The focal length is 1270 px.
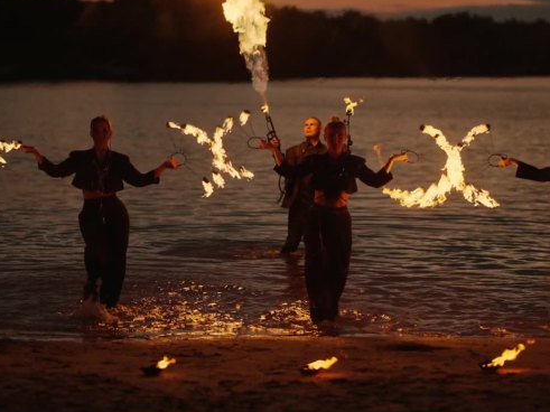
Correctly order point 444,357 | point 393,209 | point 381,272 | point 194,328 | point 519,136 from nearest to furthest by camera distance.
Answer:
point 444,357
point 194,328
point 381,272
point 393,209
point 519,136

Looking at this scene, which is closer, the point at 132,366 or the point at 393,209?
the point at 132,366

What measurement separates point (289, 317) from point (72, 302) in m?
2.46

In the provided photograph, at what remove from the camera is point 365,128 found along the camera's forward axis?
76.0 metres

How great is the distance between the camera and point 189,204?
27.9m

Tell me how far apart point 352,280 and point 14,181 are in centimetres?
2016

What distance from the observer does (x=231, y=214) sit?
25.2 meters

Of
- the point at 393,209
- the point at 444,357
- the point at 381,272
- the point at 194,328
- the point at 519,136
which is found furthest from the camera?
the point at 519,136

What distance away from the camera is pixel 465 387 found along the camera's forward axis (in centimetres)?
897

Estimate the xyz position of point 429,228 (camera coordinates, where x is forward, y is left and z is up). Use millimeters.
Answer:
(22267, -2709, -402)

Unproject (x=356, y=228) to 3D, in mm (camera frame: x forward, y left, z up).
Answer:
(22564, -1450, -407)

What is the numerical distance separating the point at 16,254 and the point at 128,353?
818 cm

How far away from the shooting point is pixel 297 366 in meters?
9.85

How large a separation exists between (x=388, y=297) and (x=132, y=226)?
9.11 metres

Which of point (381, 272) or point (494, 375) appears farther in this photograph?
point (381, 272)

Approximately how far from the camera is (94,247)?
40.3ft

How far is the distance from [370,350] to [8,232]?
1217 cm

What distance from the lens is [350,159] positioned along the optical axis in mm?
11885

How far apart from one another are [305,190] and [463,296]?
294 cm

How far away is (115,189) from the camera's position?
12143mm

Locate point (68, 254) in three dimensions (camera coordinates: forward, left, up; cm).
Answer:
(1828, 294, -70)

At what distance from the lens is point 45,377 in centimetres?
921

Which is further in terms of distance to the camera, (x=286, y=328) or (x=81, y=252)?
(x=81, y=252)
